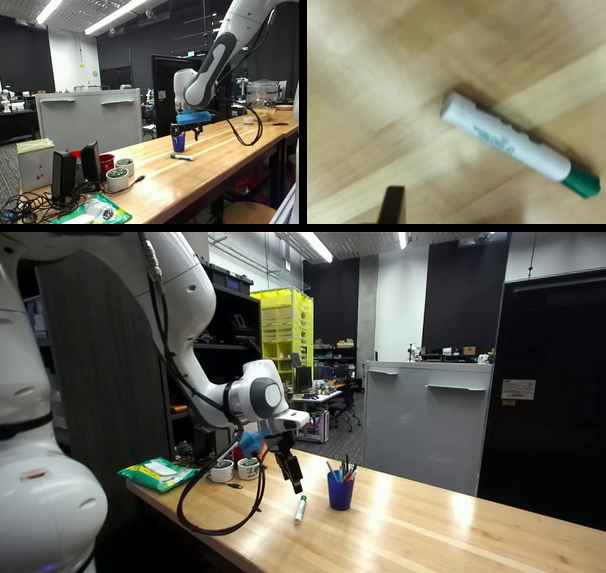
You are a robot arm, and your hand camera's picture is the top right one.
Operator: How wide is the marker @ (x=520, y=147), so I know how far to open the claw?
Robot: 0.017 m.
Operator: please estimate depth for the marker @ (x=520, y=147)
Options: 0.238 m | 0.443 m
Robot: 0.238 m
